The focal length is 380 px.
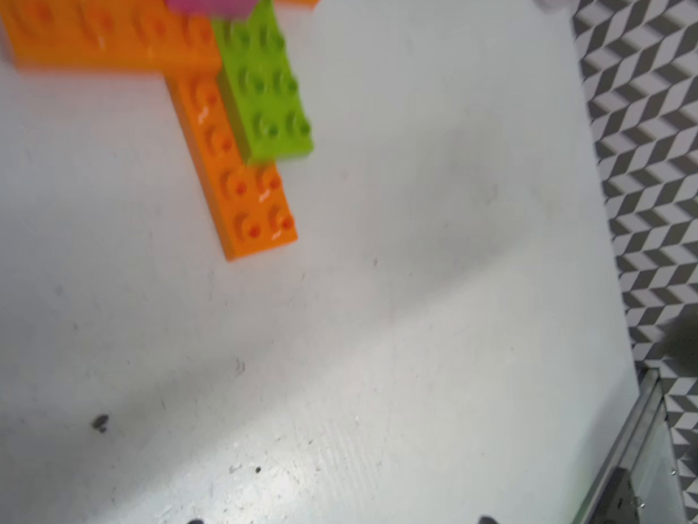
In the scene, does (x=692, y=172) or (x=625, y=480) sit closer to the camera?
(x=625, y=480)

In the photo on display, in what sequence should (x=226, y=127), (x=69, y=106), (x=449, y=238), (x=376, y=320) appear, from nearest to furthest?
(x=69, y=106) → (x=226, y=127) → (x=376, y=320) → (x=449, y=238)

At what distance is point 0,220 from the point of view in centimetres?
10.4

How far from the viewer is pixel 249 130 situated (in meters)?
0.156

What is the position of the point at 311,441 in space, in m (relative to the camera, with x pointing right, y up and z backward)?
(-0.017, -0.077, -0.165)

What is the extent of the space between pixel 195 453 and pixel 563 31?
1.834 ft

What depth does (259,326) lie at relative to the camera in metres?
0.156

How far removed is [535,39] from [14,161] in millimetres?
452

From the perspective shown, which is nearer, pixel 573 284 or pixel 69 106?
pixel 69 106

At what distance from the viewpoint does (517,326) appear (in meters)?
0.315

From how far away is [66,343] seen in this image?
0.109 m

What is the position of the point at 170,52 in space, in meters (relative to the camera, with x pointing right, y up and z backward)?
(-0.063, 0.068, -0.137)

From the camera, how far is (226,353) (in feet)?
0.473

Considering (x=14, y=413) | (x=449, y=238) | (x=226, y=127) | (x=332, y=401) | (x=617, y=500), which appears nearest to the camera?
(x=14, y=413)

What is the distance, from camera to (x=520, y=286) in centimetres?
32.6

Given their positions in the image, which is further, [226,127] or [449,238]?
[449,238]

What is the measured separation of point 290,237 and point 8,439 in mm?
116

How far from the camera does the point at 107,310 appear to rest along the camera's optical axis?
0.118 meters

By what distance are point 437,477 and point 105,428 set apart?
0.609ft

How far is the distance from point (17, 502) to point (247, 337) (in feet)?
0.280

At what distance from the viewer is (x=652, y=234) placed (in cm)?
52.9

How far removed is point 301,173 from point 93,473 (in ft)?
0.458

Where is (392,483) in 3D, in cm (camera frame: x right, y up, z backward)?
(2.3, -11.2, -19.6)
